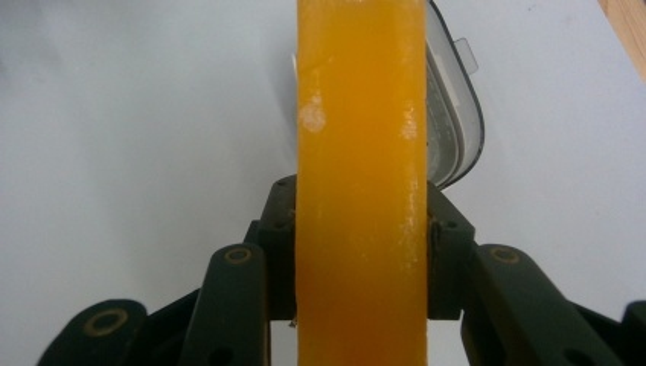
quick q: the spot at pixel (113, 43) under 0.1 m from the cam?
no
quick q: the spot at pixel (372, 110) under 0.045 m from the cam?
no
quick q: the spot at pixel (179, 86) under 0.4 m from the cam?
yes
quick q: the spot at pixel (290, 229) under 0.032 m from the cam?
no
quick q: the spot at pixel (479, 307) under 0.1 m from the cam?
yes
